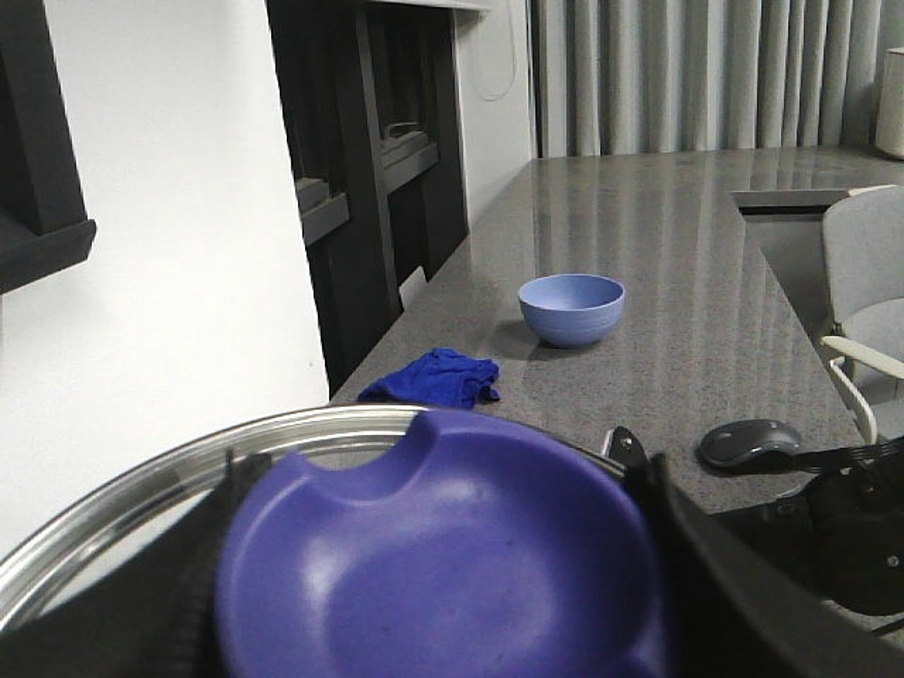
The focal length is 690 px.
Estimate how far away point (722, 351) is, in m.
0.92
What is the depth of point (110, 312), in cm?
50.7
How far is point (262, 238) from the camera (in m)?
0.71
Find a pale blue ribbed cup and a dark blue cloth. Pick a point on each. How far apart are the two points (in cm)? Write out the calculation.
Pale blue ribbed cup: at (572, 324), depth ≈ 91.5 cm
Dark blue cloth: at (447, 377), depth ≈ 84.4 cm
Difference across the image ≈ 17.7 cm
Depth difference = 91.5 − 84.4 = 7.1 cm
Total distance = √(difference across the image² + depth difference²) = √(17.7² + 7.1²) = 19.1 cm
